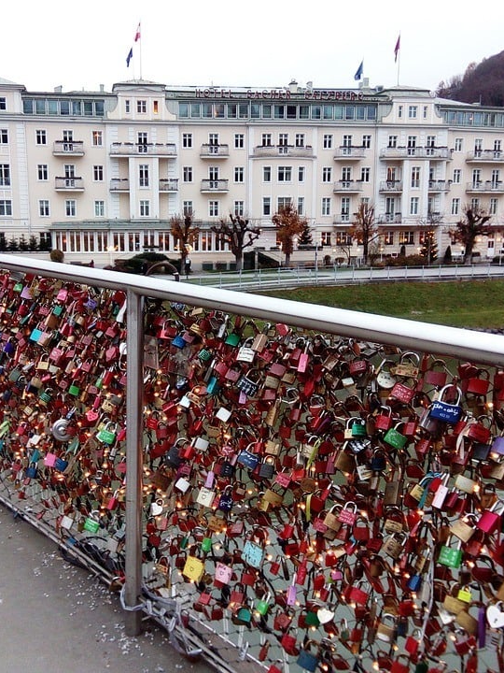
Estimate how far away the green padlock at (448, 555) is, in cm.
139.7
